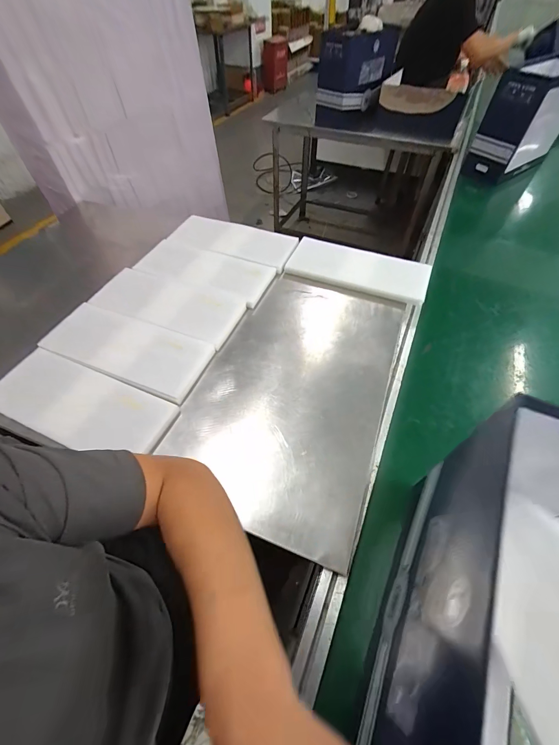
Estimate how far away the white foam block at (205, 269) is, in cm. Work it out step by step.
Endpoints: (145, 256), (266, 290)
Real span ≈ 35.9 cm
Apparent span = √((266 - 145)² + (290 - 256)²) = 126 px
Focal length ≈ 310 px
Depth = focal length · real span / apparent span = 310 · 35.9 / 126 = 88.3 cm
